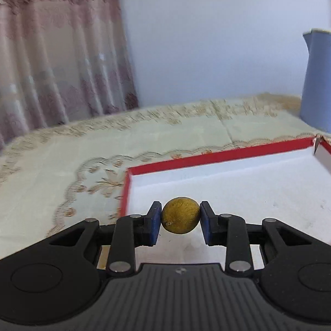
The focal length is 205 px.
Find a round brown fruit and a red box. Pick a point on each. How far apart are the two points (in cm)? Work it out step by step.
Round brown fruit: at (180, 215), depth: about 13.4 cm
Red box: at (220, 155), depth: about 29.2 cm
Offset in the image plane: about 7.1 cm
Depth offset = 29.2 - 13.4 = 15.8 cm
Distance = sqrt(offset in the image plane^2 + depth offset^2) = sqrt(7.1^2 + 15.8^2) = 17.3 cm
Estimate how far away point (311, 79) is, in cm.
37.1
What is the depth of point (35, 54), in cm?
63.8
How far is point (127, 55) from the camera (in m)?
1.127
